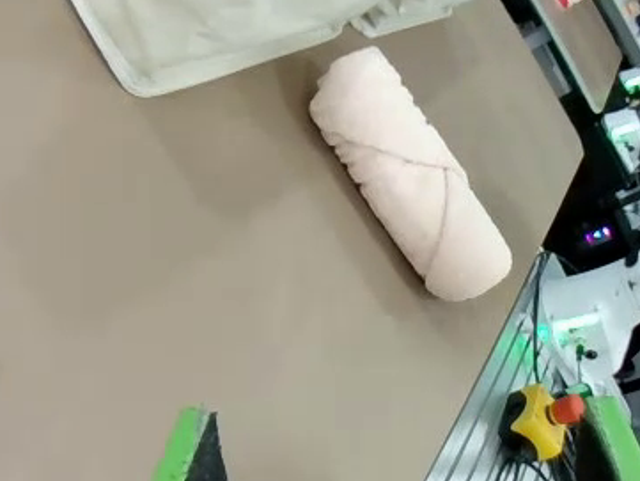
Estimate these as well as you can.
### Could a parallel gripper set to 200 millimetres close around the white towel?
yes

### How far does the white towel extend at its longest? Reply in plain English.
Roughly 210 millimetres at its longest.

### What depth does the camera see the white towel at? Reply in plain English.
Depth: 487 millimetres.

